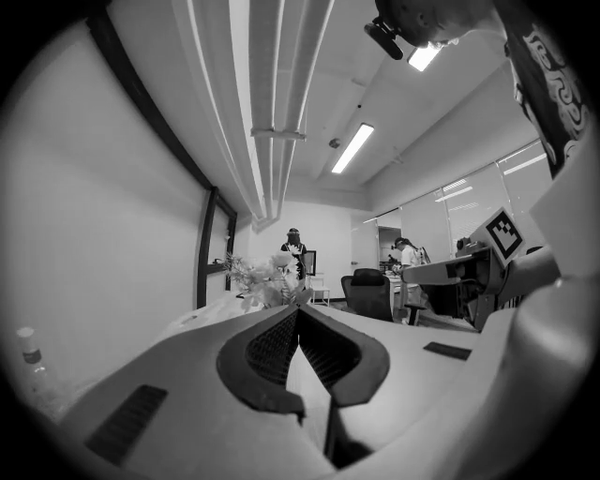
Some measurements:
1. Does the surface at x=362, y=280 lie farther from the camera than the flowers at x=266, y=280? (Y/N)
Y
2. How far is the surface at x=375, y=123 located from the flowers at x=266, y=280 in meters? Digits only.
2.97
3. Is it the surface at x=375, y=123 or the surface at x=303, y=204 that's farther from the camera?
surface at x=303, y=204
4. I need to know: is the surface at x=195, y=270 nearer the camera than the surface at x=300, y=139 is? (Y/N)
N
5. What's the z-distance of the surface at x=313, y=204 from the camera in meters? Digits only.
3.52
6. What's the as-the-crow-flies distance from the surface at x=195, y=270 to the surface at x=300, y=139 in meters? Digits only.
1.48
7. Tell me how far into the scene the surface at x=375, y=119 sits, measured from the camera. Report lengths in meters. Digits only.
1.78
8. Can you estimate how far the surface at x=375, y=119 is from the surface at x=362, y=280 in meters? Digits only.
2.56
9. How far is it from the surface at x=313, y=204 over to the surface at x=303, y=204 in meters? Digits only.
0.27
